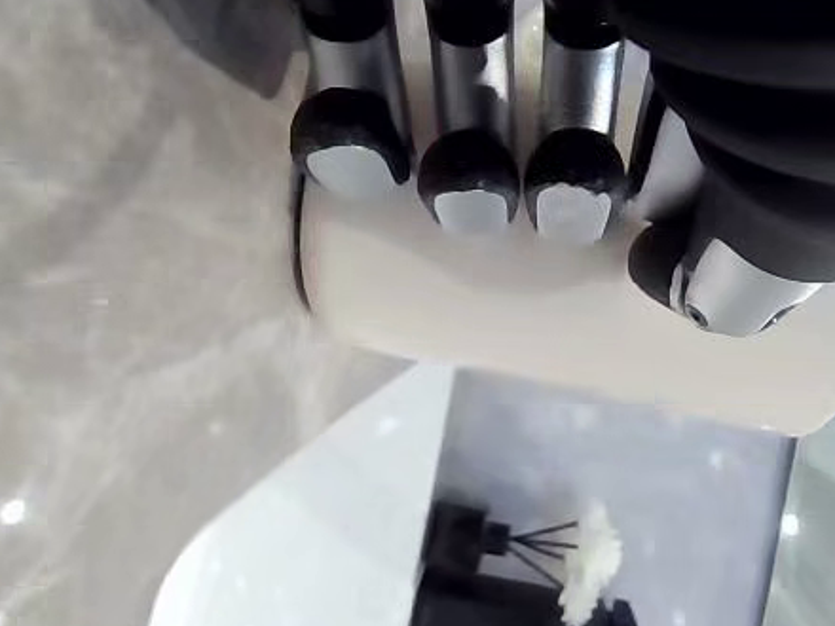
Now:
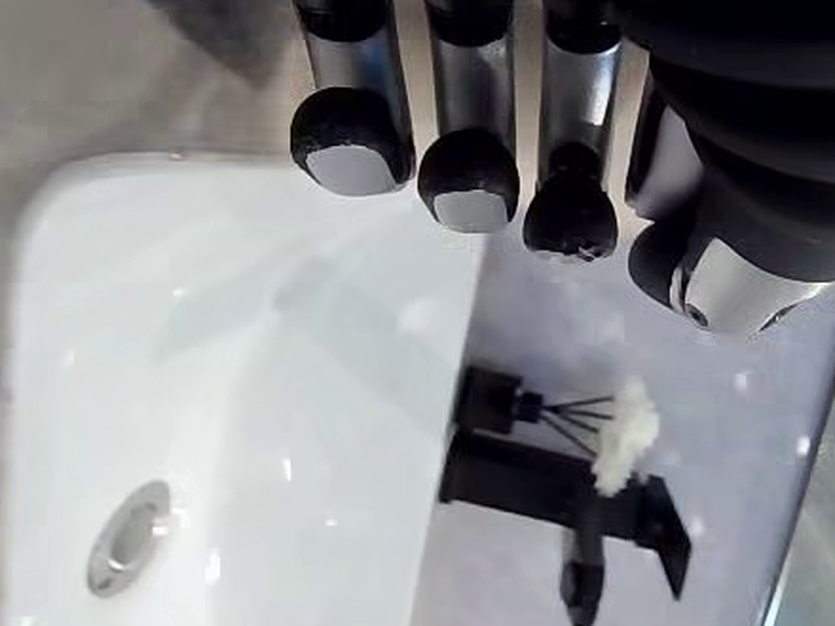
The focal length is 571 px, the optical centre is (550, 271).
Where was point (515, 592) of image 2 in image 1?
out of view
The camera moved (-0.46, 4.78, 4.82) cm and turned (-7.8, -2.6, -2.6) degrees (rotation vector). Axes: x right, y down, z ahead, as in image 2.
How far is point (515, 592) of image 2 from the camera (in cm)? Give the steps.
Match in image 1: out of view, so can't triangulate
Estimated depth ~ 52.5 cm
